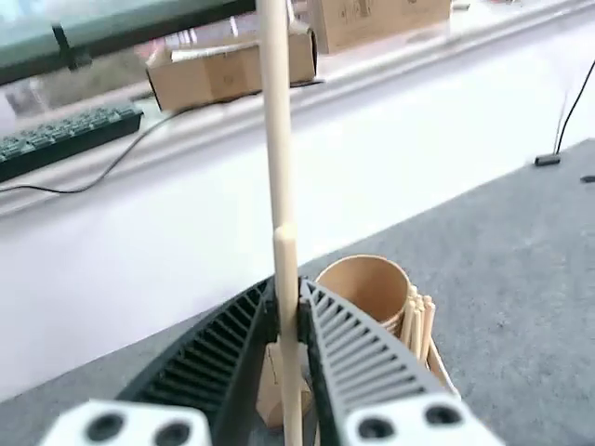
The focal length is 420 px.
Prompt: Can you tell how far the point at (547, 107) is from the camera? Answer in inches.
Response: Around 26.9 inches

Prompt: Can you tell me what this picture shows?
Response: A gripper with dark ribbed fingers holds a pale wooden stick above a grey floor, with a round tan container and more sticks below, and a keyboard and cardboard boxes on a ledge behind.

Prompt: From this vantage point, how far off is the keyboard near (65, 138)? Answer in inches.
Response: Around 16.3 inches

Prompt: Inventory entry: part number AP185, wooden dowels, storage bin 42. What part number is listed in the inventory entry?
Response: The part number listed is AP185.

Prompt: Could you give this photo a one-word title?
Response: Gripping

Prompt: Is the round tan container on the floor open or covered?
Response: Open at the top

